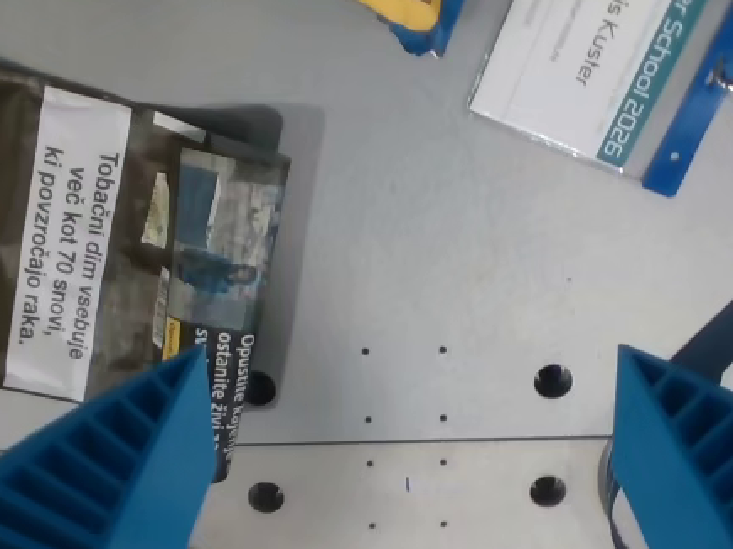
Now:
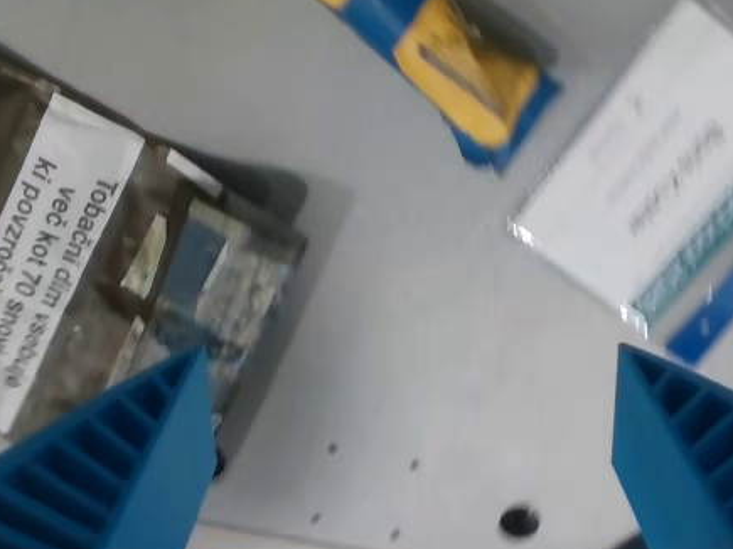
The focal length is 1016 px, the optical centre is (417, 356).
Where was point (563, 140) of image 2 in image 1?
[496, 12]
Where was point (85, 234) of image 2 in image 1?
[102, 207]
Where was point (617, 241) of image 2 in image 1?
[571, 94]
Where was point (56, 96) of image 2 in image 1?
[48, 89]
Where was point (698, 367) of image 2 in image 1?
[679, 196]
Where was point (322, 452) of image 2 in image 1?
[357, 356]
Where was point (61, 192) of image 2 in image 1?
[73, 173]
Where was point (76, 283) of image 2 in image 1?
[106, 252]
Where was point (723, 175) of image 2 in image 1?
[652, 7]
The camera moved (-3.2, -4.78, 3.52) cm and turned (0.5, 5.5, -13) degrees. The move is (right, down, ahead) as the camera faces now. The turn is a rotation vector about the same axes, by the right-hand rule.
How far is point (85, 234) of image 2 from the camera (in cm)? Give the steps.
Same point in image 1: (102, 207)
Lens distortion: small
Without the rotation = (102, 207) rotated by (-0.5, -5.5, 13) degrees = (36, 131)
Parallax in y = 131 - 234 = -103 px
Pixels from centre = 131 - 356 = -225 px
Depth = (focal length · move down - pixels from centre · move ahead) / parallax = (1016 · (-4.78) - (-225) · 3.52) / (-103) = (-4856.48 - (-792)) / (-103) = -4064.48 / (-103) = 39.5 cm
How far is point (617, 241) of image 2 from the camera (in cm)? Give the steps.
Same point in image 1: (571, 94)
Lens distortion: small
Without the rotation = (571, 94) rotated by (-0.5, -5.5, 13) degrees = (526, 136)
Parallax in y = 136 - 241 = -105 px
Pixels from centre = 136 - 356 = -220 px
Depth = (focal length · move down - pixels from centre · move ahead) / parallax = (1016 · (-4.78) - (-220) · 3.52) / (-105) = (-4856.48 - (-774.4)) / (-105) = -4082.08 / (-105) = 38.9 cm
